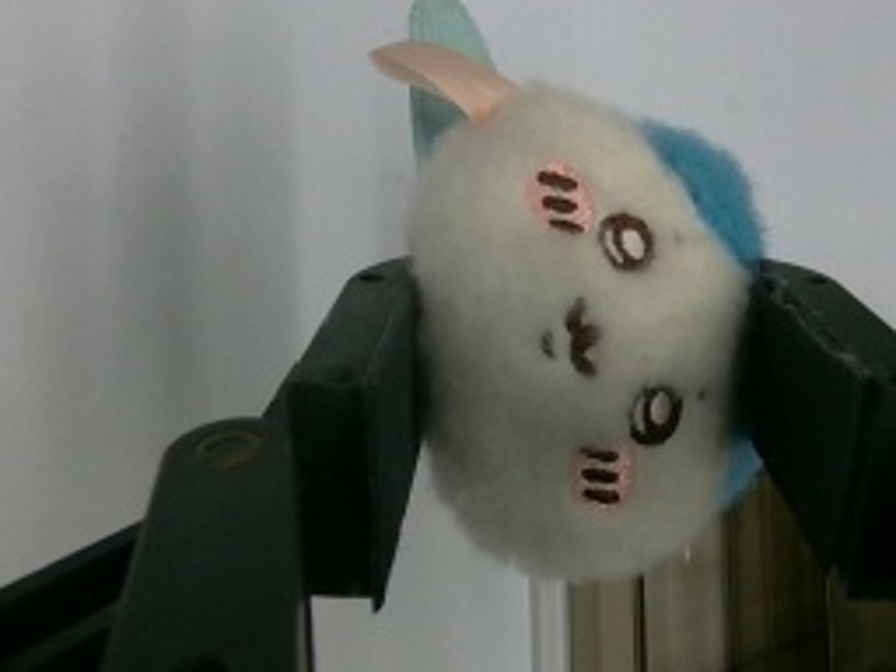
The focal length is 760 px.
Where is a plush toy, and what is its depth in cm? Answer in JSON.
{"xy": [586, 236], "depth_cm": 7.7}
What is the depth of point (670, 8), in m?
0.25
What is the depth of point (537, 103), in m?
0.09
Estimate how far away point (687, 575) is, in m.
0.24
